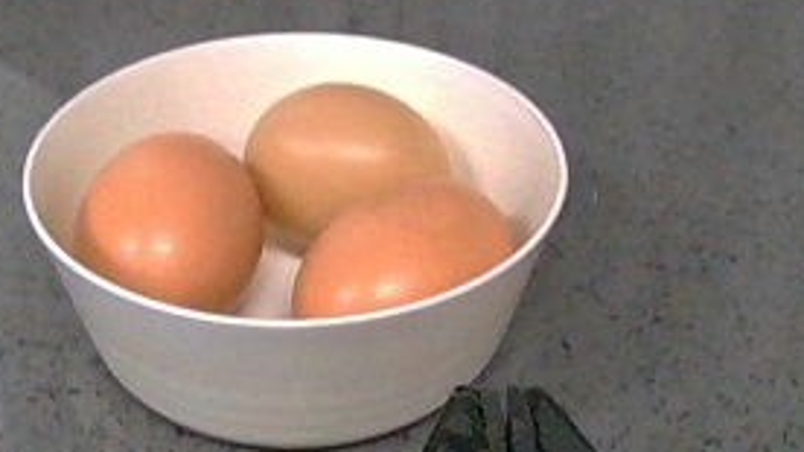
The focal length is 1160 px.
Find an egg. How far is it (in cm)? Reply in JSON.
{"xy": [173, 226], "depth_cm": 25.0}
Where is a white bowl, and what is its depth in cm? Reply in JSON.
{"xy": [254, 377], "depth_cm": 22.1}
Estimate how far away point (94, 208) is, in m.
0.26
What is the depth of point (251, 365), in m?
0.22
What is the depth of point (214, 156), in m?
0.27
